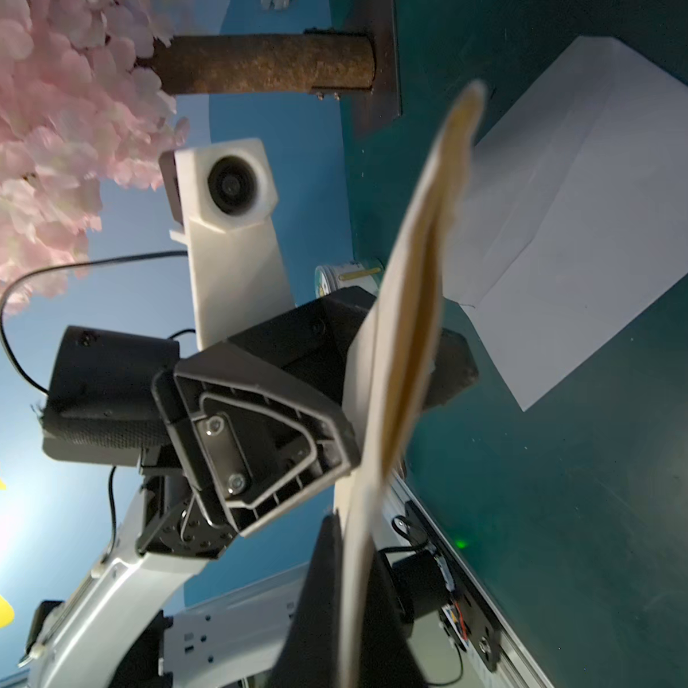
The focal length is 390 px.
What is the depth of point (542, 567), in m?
0.334
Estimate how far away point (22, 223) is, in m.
0.282
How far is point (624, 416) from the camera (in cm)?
23.8
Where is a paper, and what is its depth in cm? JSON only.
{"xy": [620, 207], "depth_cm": 21.9}
